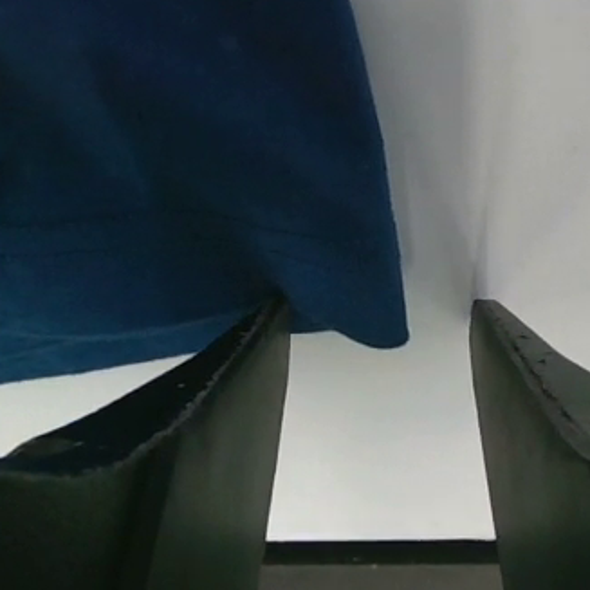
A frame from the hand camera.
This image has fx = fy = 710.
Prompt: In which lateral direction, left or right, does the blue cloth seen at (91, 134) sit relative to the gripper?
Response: left

